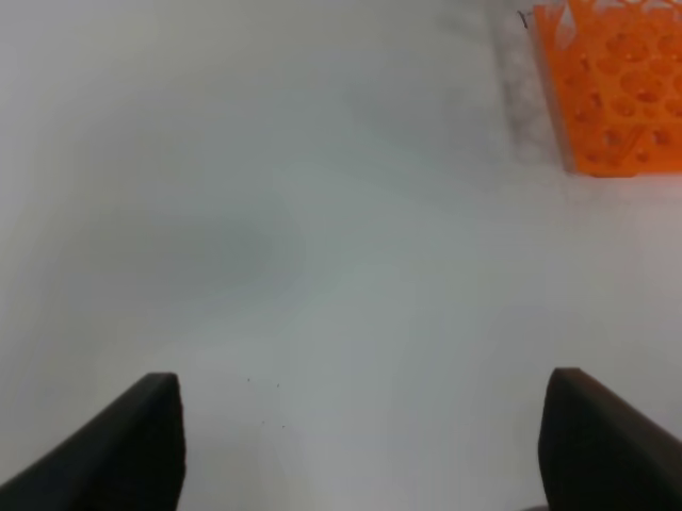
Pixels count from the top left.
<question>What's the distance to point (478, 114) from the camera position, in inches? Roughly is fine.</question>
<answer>Approximately 17 inches.</answer>
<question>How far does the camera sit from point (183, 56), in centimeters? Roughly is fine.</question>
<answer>Approximately 44 centimeters.</answer>
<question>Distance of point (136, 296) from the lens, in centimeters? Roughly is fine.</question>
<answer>Approximately 35 centimeters.</answer>
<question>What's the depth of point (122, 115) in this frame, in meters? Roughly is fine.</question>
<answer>Approximately 0.41 meters.</answer>
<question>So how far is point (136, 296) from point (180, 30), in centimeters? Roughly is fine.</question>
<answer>Approximately 21 centimeters.</answer>
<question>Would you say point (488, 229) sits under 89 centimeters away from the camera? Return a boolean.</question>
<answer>True</answer>
